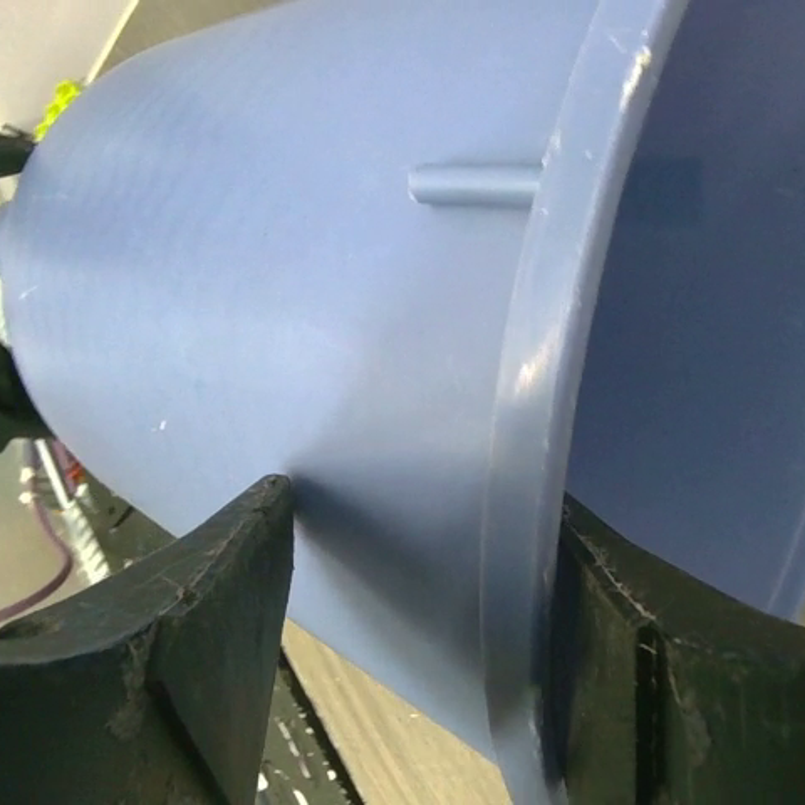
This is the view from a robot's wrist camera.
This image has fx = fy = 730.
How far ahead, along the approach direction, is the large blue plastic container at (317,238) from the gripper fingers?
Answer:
approximately 22 millimetres
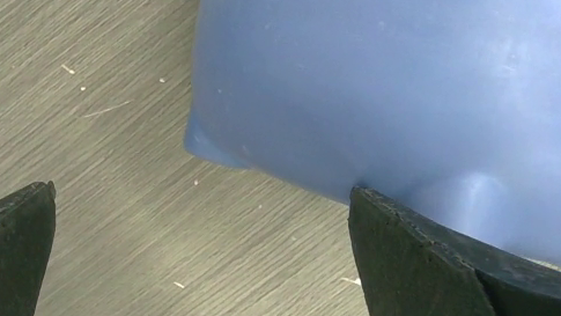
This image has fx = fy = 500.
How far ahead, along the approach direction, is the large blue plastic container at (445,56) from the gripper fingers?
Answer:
approximately 14 millimetres
